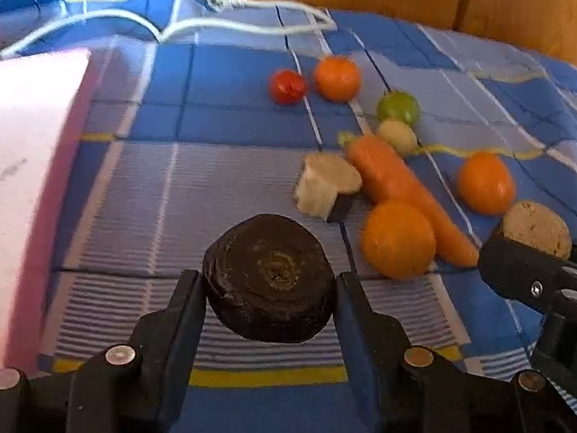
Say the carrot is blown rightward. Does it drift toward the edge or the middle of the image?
The edge

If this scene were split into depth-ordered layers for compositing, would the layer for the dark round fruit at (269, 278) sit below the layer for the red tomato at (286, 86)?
No

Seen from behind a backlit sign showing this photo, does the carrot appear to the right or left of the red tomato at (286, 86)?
Left

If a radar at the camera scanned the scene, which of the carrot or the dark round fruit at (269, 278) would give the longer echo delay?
The carrot

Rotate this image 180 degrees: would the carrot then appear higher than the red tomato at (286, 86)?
Yes

